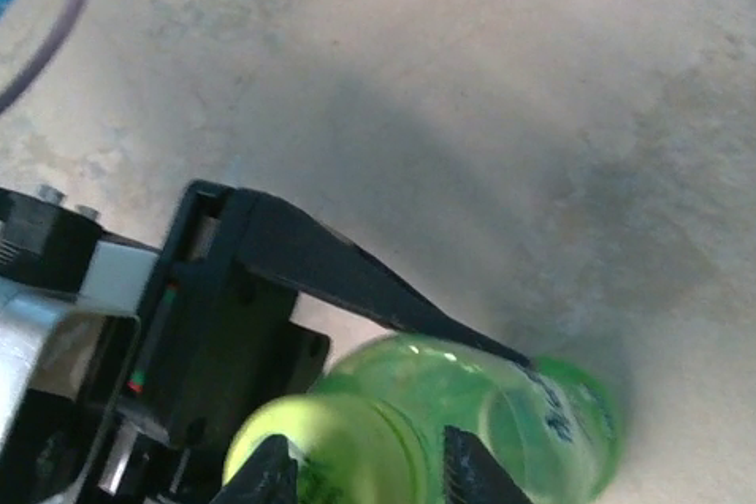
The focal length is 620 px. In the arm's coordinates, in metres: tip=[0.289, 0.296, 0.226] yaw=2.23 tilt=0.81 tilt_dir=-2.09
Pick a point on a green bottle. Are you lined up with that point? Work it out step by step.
Green bottle: at (363, 433)
Spot straight below the gripper: (371, 466)
Offset right in the picture ~ -0.001 m
Offset up in the picture ~ 0.006 m
Picture right, in the arm's axes = (cos(yaw), sin(yaw)) = (cos(2.23), sin(2.23)) = (-0.612, 0.790)
Picture up, in the arm's axes = (-sin(yaw), cos(yaw)) = (-0.790, -0.612)
Move = offset right * picture right + offset up * picture up = -0.001 * (-0.612, 0.790) + 0.006 * (-0.790, -0.612) = (-0.004, -0.004) m
Target = tip + move = (0.289, 0.296) + (-0.004, -0.004) = (0.285, 0.292) m
Length of the move = sqrt((-0.004)**2 + (-0.004)**2) = 0.006 m
Lined up (within 0.02 m)? 0.006 < 0.02, so yes
